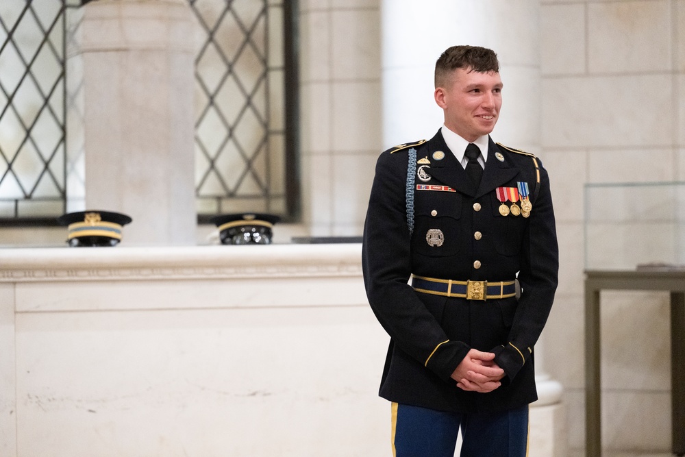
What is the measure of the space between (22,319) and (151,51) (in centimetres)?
321

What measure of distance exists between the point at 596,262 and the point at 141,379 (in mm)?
3166

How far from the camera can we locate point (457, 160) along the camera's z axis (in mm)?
5297

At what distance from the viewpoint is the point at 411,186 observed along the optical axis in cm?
524

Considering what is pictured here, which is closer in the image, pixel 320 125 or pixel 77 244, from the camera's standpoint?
pixel 77 244

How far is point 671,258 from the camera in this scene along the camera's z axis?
10.4 m

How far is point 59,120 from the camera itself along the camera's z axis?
13.8 metres

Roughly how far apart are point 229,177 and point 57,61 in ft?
5.07

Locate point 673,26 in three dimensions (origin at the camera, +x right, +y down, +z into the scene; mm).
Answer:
(2161, -1321, 12055)

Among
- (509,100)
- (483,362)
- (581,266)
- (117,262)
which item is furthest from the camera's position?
(581,266)

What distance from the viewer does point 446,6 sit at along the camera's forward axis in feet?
33.2

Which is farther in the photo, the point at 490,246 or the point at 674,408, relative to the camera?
the point at 674,408

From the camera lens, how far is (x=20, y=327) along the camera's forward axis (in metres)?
8.79

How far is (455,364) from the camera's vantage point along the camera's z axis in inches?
195

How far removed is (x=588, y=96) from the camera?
12.2 meters

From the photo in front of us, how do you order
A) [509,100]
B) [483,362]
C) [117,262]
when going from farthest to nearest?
[509,100]
[117,262]
[483,362]

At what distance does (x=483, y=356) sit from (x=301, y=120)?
28.8 feet

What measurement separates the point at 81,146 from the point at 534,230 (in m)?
8.68

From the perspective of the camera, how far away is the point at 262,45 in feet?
45.0

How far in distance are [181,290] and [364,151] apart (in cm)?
455

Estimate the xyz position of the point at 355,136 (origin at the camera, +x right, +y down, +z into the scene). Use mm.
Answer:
(96, -662, 13195)

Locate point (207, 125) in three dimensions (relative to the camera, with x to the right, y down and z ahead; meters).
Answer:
(-1.01, -0.77, 13.82)
